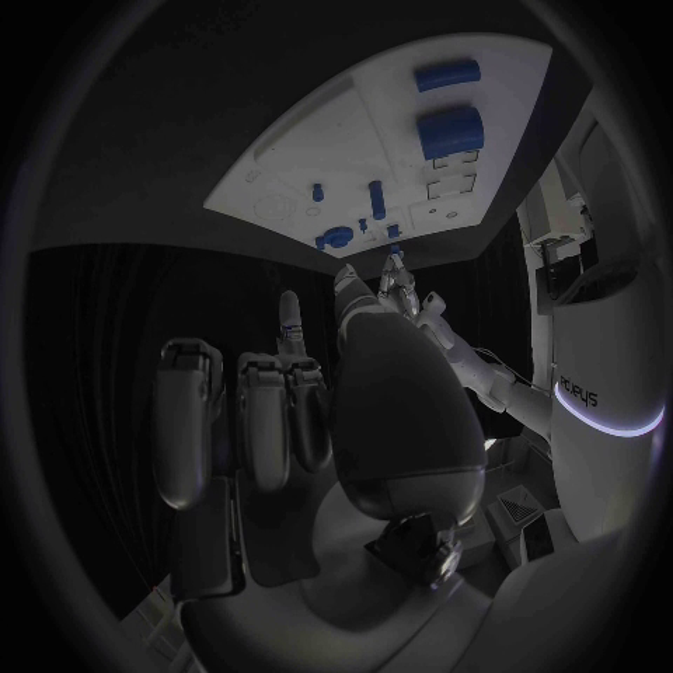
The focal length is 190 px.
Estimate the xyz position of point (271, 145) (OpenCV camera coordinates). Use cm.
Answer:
(-5.5, -14.0, 13.3)

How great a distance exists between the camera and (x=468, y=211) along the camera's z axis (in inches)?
10.73

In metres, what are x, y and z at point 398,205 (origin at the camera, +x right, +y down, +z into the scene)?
(0.113, -0.177, 0.277)

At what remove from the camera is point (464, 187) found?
18.7 cm

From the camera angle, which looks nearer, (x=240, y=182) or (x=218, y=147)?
(x=218, y=147)

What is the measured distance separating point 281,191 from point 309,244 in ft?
0.61

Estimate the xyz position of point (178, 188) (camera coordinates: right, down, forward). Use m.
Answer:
(-0.188, -0.146, 0.158)

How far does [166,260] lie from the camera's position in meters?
0.58

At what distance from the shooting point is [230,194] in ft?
0.64

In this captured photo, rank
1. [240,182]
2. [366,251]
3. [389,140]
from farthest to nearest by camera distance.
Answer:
[366,251] > [240,182] > [389,140]

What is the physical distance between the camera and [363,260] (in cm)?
57.7

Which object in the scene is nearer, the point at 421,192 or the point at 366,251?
the point at 421,192

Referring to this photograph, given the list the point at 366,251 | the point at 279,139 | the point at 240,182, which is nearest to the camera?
the point at 279,139

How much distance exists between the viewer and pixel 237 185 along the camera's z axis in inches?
7.34

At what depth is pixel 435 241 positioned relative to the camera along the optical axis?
45.7 cm

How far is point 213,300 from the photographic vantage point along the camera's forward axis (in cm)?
69.9

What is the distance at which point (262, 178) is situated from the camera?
0.19m

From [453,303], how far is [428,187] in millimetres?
1285

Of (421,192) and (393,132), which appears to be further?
(421,192)

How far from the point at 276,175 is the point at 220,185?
7.5cm

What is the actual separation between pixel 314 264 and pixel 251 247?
0.23 m

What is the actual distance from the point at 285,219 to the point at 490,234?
20.92 inches

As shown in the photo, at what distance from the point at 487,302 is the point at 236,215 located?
1549mm
